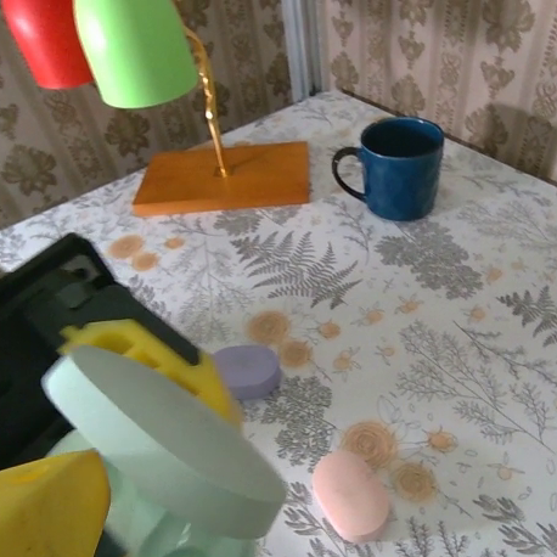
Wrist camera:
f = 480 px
(1) How much should the claw move across and up or down to aim at the case at (175, 535)?
A) 36 millimetres to the right, then 19 millimetres down B) 36 millimetres to the left, then 19 millimetres down
Solution: B)
(2) Please report the distance between the lens and the case at (175, 535).
A) 191 millimetres B) 357 millimetres C) 102 millimetres
Solution: C)
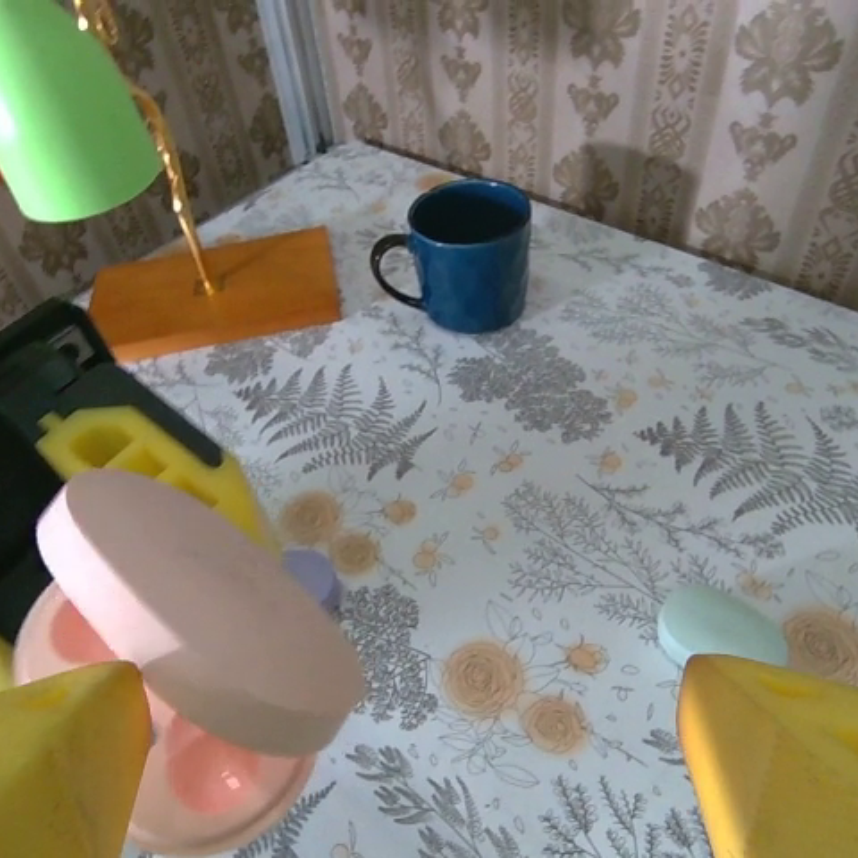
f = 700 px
(3) Please report the distance between the lens and the mint case at (721, 626).
A) 176 millimetres B) 337 millimetres
Solution: B)
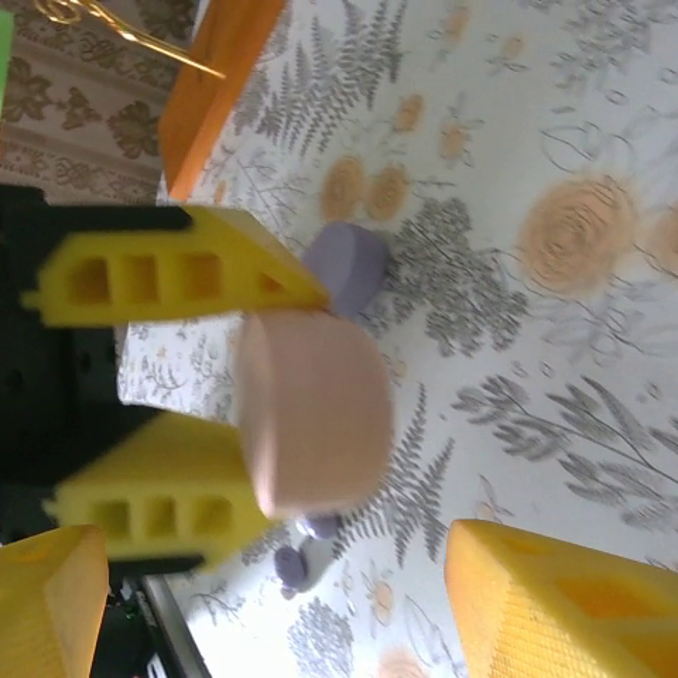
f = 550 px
(4) Please report the distance between the lens and the case at (315, 417).
A) 49 millimetres B) 511 millimetres C) 234 millimetres D) 107 millimetres
Solution: D)
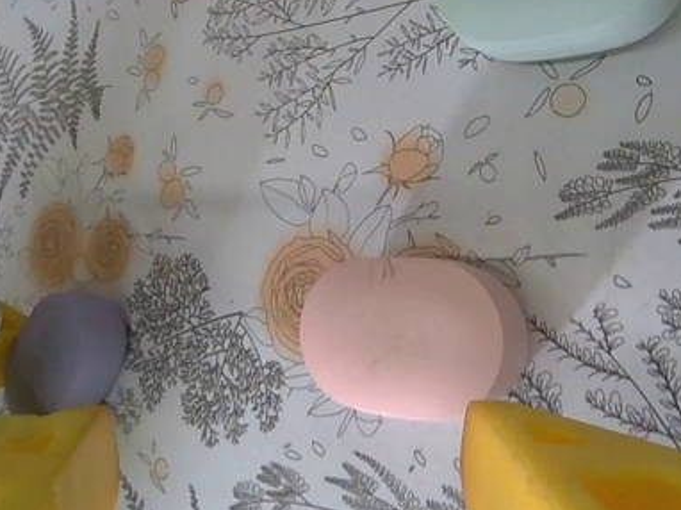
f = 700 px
(5) Please report the distance between the lens and the pink case at (416, 336).
A) 40 millimetres B) 105 millimetres C) 65 millimetres D) 172 millimetres
Solution: D)
